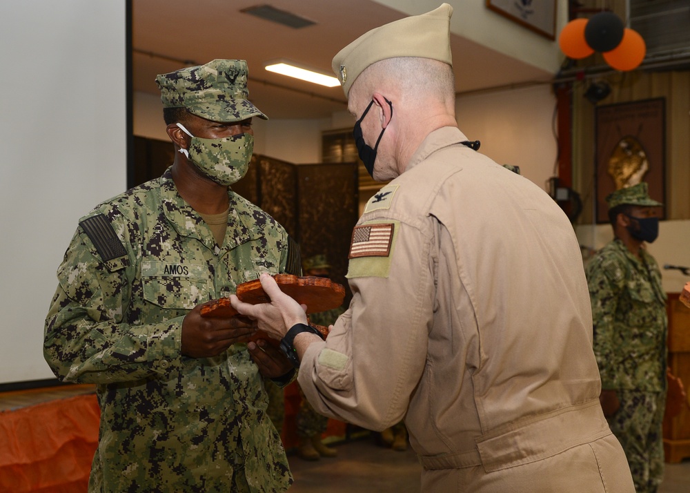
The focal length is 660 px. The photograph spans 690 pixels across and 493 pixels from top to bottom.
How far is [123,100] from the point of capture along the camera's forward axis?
303cm

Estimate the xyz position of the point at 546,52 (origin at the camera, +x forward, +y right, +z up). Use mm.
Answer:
(6531, 1991, 1909)

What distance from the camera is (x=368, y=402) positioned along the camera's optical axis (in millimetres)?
1220

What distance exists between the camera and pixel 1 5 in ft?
8.66

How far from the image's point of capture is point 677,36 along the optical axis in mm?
6141

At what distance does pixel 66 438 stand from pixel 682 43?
19.9 feet

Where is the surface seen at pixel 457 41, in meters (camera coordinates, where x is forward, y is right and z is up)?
(5.46, 0.92, 1.69)

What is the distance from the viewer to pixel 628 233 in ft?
13.8

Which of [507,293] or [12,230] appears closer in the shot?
[507,293]

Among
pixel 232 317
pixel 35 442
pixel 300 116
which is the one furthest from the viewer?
pixel 300 116

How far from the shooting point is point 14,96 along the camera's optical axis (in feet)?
8.76

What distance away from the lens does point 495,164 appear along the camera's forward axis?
54.8 inches

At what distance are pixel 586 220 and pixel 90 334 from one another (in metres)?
6.20

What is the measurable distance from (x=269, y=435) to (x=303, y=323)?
72cm

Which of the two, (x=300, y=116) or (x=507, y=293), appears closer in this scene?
(x=507, y=293)

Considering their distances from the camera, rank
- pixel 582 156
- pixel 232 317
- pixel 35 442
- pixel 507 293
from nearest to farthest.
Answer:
1. pixel 507 293
2. pixel 232 317
3. pixel 35 442
4. pixel 582 156

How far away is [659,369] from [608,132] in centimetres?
348

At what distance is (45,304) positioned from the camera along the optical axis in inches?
110

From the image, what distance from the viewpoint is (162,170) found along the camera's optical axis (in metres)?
5.22

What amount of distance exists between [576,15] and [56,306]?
6676mm

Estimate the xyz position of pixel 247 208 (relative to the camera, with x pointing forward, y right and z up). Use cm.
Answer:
(216, -32, 12)

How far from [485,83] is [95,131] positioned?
194 inches

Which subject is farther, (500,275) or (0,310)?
(0,310)
